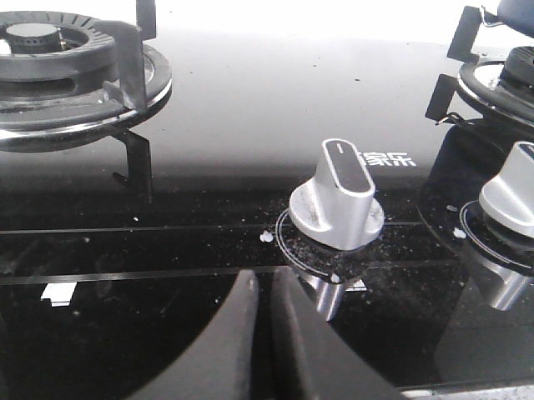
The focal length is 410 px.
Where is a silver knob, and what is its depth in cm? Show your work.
Location: (335, 208)
Edge pixels: (319, 241), (364, 165)
Size in pixels = sqrt((364 - 319)^2 + (241 - 165)^2) = 88 px
Real size: about 3.7 cm
Depth = focal length * real size / size in pixels = 410 * 3.7 / 88 = 17.2 cm
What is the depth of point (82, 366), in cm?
13.2
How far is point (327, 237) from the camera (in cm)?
17.2
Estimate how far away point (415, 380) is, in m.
0.141
